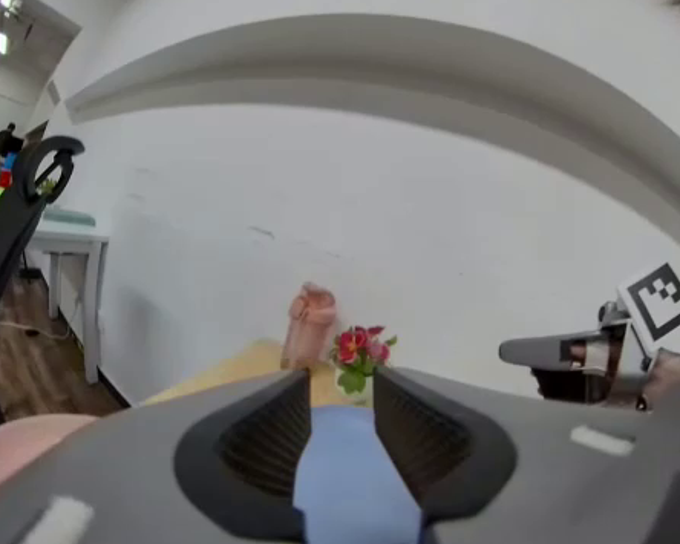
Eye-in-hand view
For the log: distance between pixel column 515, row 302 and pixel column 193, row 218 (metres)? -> 0.841 metres
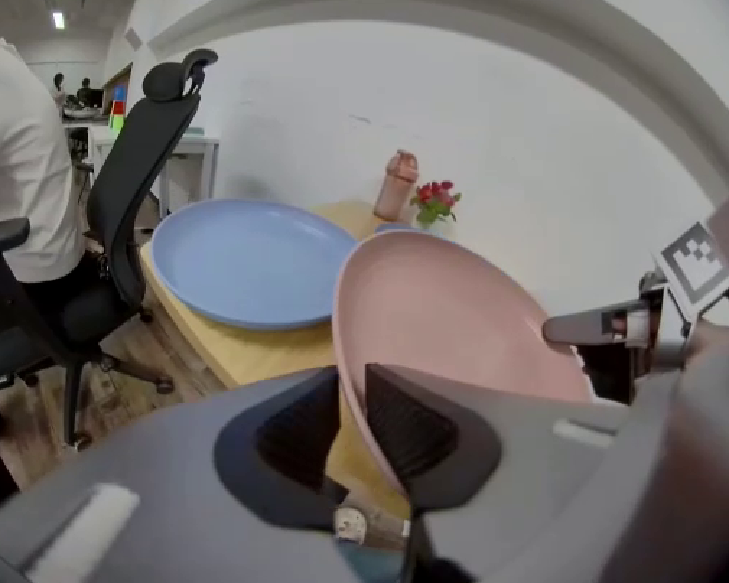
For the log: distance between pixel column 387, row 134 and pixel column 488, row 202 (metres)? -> 0.349 metres
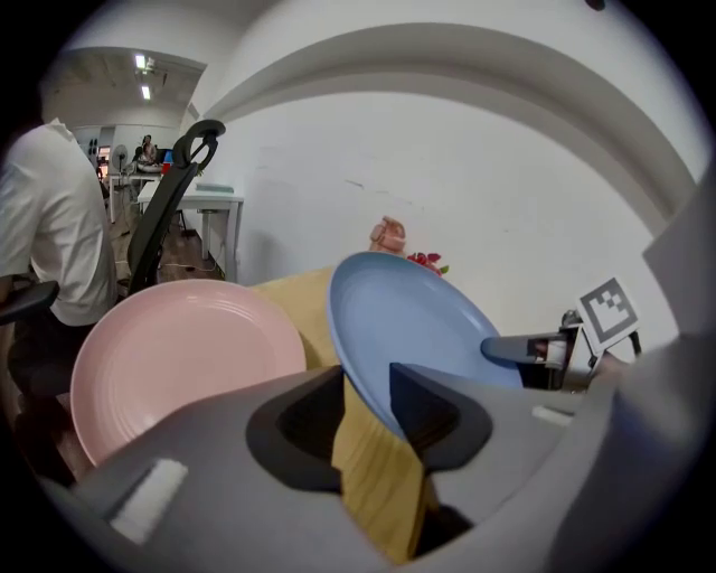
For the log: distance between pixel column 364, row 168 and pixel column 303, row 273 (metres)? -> 0.380 metres
